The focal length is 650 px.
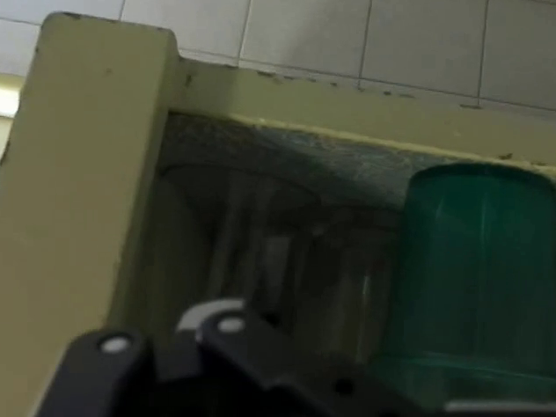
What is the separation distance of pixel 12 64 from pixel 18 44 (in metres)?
0.019

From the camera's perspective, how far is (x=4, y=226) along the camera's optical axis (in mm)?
216

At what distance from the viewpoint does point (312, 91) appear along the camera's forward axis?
9.84 inches

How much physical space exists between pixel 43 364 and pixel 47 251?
3.5 centimetres

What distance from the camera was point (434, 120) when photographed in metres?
0.247

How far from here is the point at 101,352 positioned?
0.109 meters

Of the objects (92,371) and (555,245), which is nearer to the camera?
(92,371)

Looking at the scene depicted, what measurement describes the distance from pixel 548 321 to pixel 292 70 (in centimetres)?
37.7

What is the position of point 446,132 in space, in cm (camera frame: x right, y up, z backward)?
(6.6, 3.0, -24.6)

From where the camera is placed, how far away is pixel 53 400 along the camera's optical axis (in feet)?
0.324

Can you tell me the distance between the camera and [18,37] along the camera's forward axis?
57.7cm

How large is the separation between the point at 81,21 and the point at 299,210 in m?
0.156

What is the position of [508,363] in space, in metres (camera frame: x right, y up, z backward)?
(0.085, -0.057, -0.232)

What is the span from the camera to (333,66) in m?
0.569

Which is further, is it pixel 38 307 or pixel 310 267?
pixel 310 267

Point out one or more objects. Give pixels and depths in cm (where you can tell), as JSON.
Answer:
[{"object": "green cup", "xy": [482, 268], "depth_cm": 24.3}, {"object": "clear glassware", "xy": [347, 284]}]

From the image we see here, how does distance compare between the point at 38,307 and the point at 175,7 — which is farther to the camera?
the point at 175,7

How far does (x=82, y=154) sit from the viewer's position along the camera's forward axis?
0.221 metres
